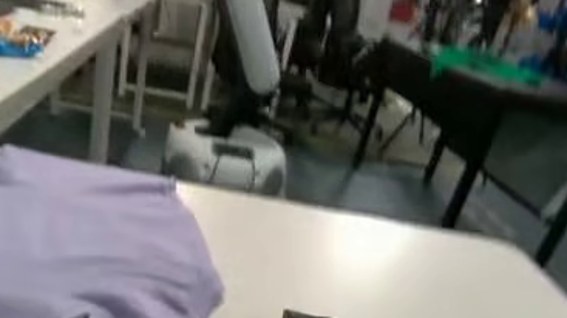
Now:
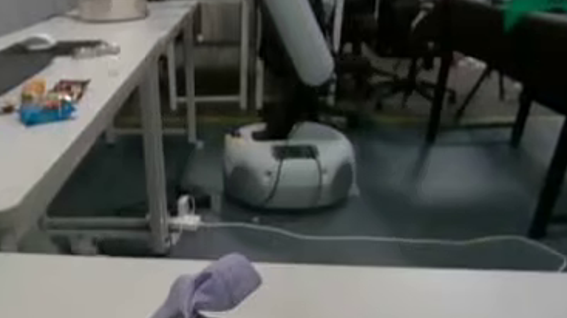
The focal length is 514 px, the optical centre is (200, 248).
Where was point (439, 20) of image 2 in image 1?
[377, 60]
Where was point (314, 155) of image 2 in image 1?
[250, 156]
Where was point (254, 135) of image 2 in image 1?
[196, 129]
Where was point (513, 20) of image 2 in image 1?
[438, 69]
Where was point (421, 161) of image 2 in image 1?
[344, 183]
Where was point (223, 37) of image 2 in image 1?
[179, 37]
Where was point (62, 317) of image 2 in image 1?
[28, 194]
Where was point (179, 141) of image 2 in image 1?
[123, 126]
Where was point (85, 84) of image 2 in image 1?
[51, 33]
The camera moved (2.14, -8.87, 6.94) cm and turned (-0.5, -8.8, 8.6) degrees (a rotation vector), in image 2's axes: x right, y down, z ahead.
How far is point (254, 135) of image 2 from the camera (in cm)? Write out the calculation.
Match in image 1: (196, 129)
Lens distortion: small
Without the rotation = (196, 129) rotated by (0.5, 8.8, -8.6) degrees = (257, 119)
Disparity in y = 119 − 135 = -16 px
Pixels from centre = 119 − 248 = -129 px
Depth = (focal length × move down − pixels from centre × move ahead) ÷ disparity = (514 × (-8.87) − (-129) × 6.94) ÷ (-16) = (-4559.18 − (-895.26)) ÷ (-16) = -3663.92 ÷ (-16) = 229.0 cm
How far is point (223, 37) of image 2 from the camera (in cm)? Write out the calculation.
Match in image 1: (179, 37)
Lens distortion: small
Without the rotation = (179, 37) rotated by (0.5, 8.8, -8.6) degrees = (226, 31)
Disparity in y = 31 − 37 = -6 px, too small to triangulate
Depth ≈ 448.0 cm
